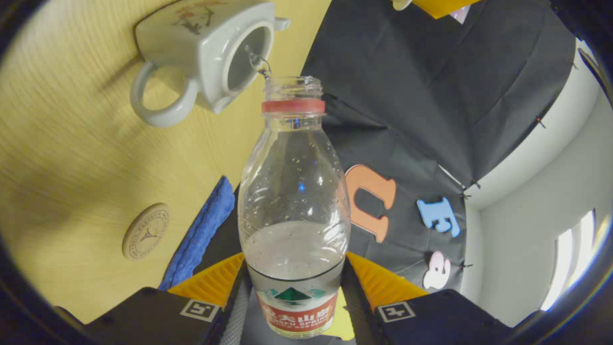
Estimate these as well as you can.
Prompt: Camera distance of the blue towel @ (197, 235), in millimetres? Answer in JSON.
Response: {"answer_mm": 364}

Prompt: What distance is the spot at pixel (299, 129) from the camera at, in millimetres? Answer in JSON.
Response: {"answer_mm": 100}

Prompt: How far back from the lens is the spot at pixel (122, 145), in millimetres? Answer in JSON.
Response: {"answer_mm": 124}

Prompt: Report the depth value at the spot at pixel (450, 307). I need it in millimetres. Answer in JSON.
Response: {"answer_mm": 59}

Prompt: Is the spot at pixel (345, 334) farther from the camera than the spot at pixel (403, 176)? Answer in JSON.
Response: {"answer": false}

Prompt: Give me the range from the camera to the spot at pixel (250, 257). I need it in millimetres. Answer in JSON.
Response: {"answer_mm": 107}

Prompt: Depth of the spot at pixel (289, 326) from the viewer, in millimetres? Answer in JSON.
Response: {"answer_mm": 115}

